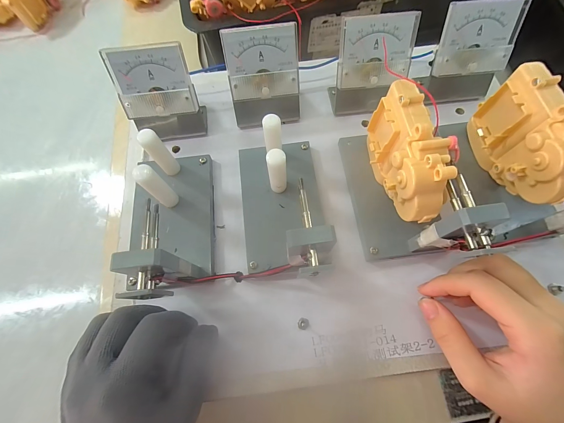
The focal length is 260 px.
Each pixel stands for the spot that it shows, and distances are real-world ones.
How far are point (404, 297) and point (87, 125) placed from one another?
1.497 feet

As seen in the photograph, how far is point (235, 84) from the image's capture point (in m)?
0.236

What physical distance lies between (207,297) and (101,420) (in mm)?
92

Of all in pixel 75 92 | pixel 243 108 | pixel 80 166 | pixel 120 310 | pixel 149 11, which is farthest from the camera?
pixel 149 11

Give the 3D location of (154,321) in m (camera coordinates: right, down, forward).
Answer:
(-0.085, 0.074, 0.175)

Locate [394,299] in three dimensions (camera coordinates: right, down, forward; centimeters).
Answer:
(9.0, 7.1, 21.0)

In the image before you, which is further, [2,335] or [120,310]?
[2,335]

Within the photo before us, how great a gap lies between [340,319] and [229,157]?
181 millimetres

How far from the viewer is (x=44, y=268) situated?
30.0 centimetres

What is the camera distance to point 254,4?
0.305 m

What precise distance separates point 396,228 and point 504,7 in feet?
0.687

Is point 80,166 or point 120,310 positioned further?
point 80,166

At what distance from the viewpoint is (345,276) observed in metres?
0.218

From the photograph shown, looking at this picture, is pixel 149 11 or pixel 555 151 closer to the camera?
pixel 555 151

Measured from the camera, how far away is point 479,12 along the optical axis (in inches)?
8.75

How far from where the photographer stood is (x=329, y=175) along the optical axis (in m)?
0.253

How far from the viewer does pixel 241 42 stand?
0.727 ft

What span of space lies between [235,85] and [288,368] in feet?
0.784

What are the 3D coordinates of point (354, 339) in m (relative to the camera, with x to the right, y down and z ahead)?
(0.056, 0.099, 0.202)

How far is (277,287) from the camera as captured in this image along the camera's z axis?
0.218 m

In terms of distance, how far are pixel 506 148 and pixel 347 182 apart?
12.8 centimetres

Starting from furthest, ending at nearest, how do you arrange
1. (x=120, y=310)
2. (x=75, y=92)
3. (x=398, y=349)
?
(x=75, y=92), (x=398, y=349), (x=120, y=310)

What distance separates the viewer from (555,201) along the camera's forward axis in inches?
7.09
